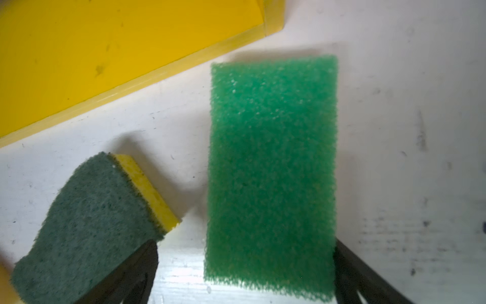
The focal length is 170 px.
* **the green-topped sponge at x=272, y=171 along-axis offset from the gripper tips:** 1 centimeter.
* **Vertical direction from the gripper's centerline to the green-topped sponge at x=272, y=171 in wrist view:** Up.
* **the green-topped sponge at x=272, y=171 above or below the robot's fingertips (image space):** Above.
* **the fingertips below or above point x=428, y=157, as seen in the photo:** Below.
